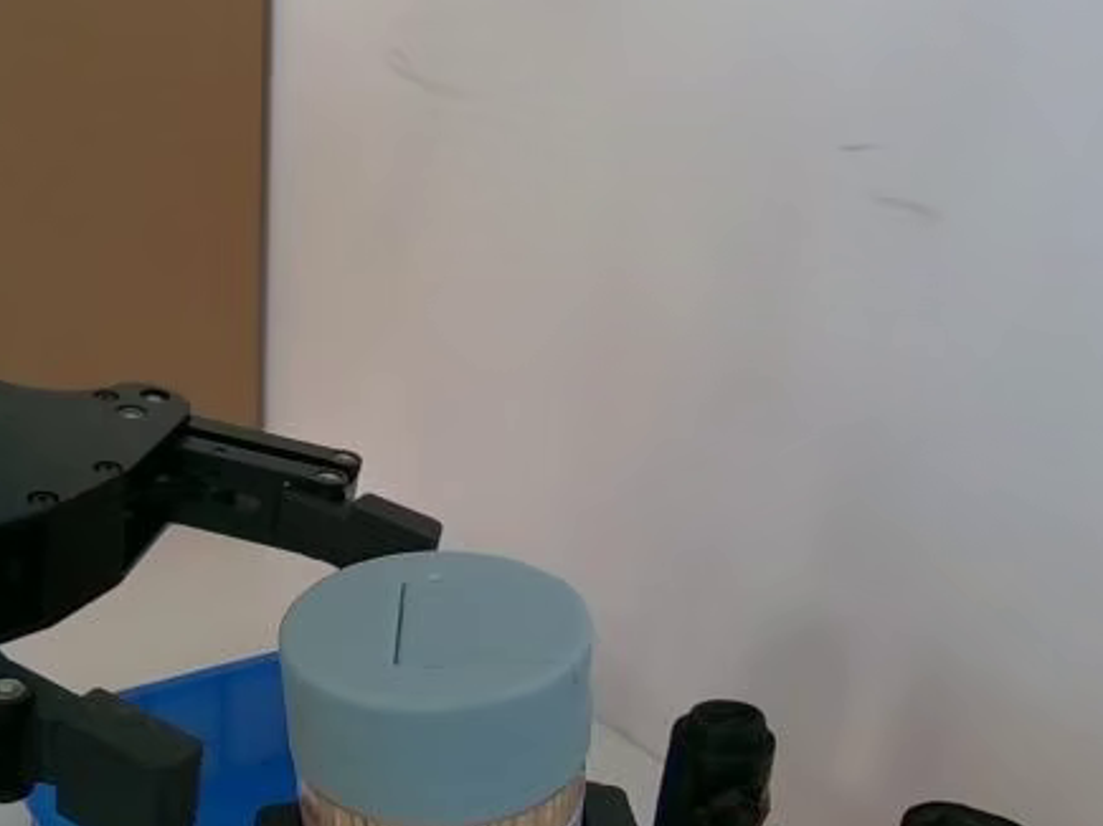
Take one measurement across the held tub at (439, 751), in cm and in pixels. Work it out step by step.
Real size ~ 4.0 cm
Edge pixels: (302, 808), (582, 786)
Size in the image = sqrt((582 - 302)**2 + (808 - 786)**2) = 281 px
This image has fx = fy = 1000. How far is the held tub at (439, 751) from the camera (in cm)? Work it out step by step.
Depth = focal length * real size / size in the image = 1000 * 4.0 / 281 = 14.2 cm
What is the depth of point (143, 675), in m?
0.682
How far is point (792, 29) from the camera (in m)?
0.481
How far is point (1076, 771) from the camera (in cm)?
43.6
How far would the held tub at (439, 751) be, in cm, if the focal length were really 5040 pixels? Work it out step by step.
Depth = focal length * real size / size in the image = 5040 * 4.0 / 281 = 71.7 cm
